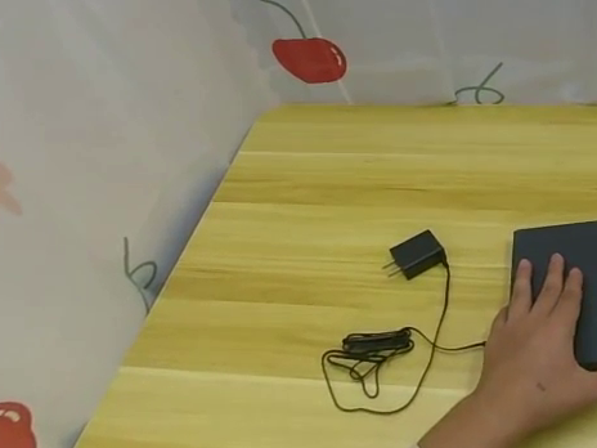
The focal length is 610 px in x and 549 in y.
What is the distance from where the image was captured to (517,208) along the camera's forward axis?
0.66 meters

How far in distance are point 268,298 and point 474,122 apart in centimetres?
34.1

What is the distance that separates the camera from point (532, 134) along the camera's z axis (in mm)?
715

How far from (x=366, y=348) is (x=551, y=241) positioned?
21.1cm

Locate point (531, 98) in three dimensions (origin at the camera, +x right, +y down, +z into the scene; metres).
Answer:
(0.291, -0.177, 0.742)

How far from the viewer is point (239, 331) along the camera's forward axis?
679mm

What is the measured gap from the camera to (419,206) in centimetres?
69.9

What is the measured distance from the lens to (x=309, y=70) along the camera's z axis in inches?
32.17

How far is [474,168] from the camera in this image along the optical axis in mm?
709

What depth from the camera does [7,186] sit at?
590 millimetres

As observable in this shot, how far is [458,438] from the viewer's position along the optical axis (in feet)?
1.54

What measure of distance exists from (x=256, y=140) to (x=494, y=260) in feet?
1.26

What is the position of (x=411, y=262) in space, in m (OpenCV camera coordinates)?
(0.115, 0.047, 0.649)

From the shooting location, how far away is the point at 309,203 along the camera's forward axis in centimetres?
75.7

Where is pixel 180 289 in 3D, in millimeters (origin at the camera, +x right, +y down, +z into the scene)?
(-117, 74, 738)
